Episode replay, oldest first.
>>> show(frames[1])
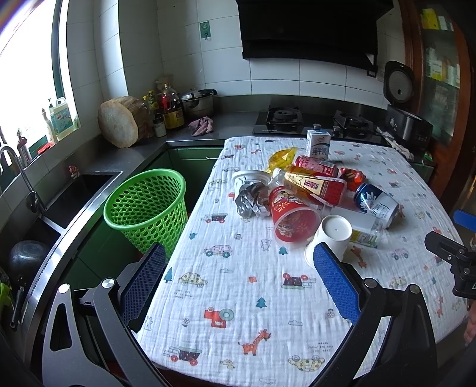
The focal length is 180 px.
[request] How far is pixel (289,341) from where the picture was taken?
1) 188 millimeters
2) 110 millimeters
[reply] 1
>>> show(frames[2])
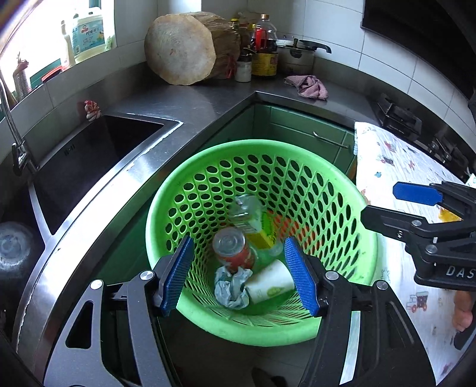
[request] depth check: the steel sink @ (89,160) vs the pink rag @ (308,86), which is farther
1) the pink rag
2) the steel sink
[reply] 1
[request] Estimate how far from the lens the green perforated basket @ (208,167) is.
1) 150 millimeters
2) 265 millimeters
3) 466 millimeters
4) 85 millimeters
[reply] 2
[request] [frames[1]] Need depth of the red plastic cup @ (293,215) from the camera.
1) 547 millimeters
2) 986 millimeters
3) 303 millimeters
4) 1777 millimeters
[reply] 3
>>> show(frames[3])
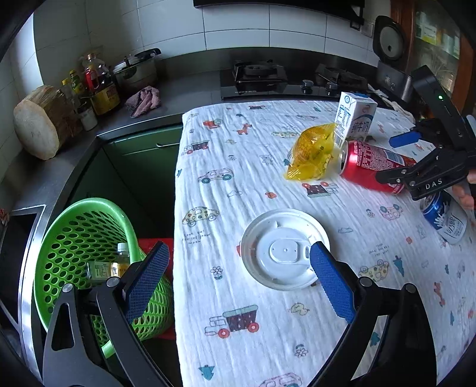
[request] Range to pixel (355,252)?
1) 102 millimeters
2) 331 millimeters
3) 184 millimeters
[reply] 3
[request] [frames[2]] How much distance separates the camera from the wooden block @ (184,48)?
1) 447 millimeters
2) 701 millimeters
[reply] 1
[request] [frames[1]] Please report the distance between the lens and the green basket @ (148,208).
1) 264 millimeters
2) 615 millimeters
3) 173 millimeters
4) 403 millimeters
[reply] 2
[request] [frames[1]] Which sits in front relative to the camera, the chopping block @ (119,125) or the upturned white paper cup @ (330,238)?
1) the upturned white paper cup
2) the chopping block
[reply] 1
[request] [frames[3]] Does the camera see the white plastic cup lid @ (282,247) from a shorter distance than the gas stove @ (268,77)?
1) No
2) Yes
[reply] 2
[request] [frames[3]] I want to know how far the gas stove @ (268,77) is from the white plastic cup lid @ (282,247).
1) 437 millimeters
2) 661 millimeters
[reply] 2
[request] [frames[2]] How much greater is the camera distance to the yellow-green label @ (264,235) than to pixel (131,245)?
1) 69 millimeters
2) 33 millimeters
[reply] 1
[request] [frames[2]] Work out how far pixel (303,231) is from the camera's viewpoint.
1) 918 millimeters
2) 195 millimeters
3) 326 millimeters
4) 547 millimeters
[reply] 3
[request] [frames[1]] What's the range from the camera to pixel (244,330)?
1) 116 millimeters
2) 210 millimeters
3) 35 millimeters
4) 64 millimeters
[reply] 2
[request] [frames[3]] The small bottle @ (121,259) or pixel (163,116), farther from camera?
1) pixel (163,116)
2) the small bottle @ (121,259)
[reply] 1
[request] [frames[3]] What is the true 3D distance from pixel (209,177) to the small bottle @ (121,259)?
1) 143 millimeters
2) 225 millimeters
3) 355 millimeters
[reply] 2
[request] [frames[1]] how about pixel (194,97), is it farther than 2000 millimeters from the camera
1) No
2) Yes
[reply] 1
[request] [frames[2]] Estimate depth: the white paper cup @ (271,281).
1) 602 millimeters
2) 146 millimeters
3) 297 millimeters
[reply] 3
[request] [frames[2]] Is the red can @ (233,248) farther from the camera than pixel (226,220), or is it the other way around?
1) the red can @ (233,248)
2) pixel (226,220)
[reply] 2
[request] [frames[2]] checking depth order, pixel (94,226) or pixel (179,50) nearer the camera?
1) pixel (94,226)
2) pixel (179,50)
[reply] 1
